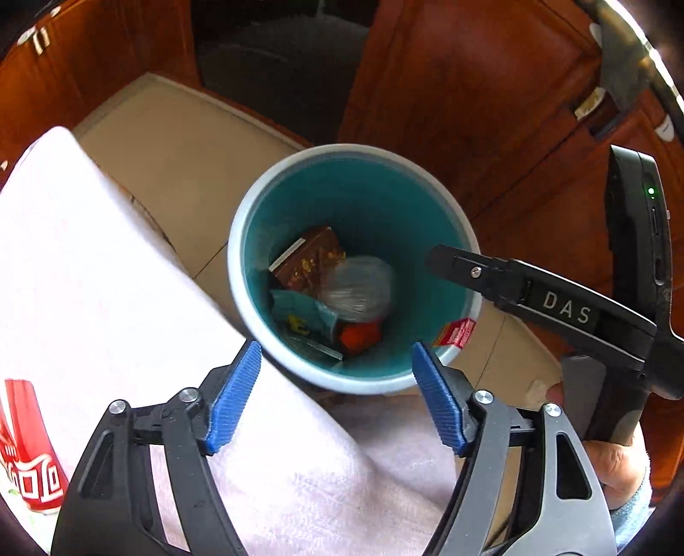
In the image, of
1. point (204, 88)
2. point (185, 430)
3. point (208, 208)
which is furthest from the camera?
point (204, 88)

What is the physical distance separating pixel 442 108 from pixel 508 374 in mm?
770

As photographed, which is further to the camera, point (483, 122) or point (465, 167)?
point (465, 167)

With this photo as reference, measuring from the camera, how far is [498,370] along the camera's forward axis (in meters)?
0.663

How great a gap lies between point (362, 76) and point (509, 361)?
88.9 cm

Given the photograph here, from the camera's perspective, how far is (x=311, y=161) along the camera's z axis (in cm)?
24.6

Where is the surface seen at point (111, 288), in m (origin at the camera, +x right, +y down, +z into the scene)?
(-0.132, 0.006, 0.115)

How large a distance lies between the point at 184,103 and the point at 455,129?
98.1cm

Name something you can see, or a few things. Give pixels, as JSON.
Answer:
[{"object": "white cloth", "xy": [107, 278]}, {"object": "red can", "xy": [30, 449]}, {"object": "clear plastic bottle", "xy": [359, 287]}, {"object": "brown box", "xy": [310, 257]}, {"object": "teal wrapper", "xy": [299, 310]}]

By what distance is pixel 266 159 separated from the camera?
724 millimetres

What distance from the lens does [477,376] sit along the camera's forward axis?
0.648 metres

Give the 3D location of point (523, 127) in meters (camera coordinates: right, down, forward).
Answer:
(0.332, -0.266, 0.316)

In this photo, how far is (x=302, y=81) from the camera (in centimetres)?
52.6

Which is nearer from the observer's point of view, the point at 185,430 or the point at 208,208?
the point at 185,430

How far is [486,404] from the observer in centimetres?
6.4

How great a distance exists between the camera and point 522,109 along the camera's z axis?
0.291m

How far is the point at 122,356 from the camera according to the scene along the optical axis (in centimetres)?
10.6

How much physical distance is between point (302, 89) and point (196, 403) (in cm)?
71.8
